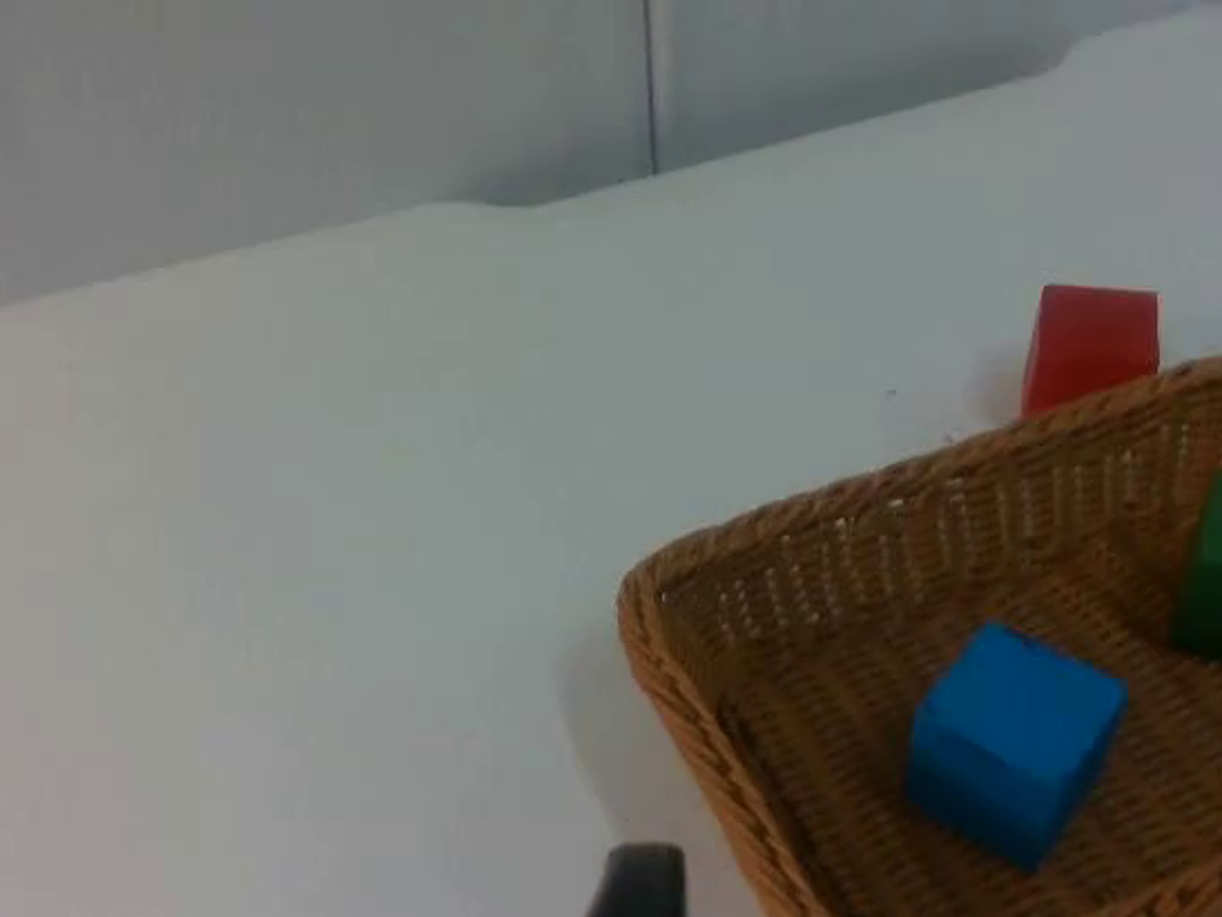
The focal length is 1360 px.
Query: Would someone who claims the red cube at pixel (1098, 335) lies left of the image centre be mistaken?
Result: yes
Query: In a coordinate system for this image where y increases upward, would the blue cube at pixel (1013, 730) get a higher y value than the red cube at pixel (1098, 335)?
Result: no
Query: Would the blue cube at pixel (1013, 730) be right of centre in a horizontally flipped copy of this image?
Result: no
